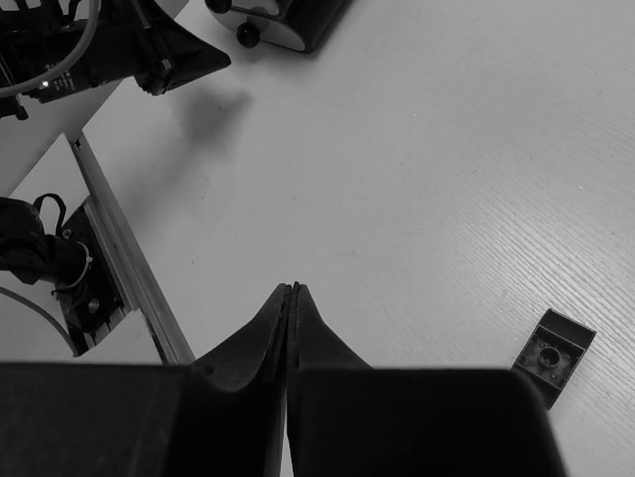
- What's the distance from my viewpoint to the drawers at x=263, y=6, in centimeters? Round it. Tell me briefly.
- Looks like 47 centimetres.
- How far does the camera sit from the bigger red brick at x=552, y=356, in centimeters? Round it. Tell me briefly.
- Approximately 28 centimetres.
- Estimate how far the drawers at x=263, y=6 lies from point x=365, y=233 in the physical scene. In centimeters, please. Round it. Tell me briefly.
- Around 28 centimetres, point to point.
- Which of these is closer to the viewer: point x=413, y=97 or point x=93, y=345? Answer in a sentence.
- That would be point x=413, y=97.
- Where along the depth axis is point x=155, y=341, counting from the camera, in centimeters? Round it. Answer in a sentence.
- Point x=155, y=341 sits about 50 centimetres away.
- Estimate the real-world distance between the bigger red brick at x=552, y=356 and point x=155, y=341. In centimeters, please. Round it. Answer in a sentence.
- That's roughly 42 centimetres.
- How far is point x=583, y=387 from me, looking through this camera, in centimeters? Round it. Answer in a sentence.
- The depth is 29 centimetres.
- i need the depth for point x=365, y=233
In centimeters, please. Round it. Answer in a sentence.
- That's 41 centimetres.
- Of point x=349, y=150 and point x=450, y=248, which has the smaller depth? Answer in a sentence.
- Point x=450, y=248 is in front.
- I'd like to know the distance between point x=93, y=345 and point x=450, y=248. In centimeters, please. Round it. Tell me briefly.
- Close to 47 centimetres.
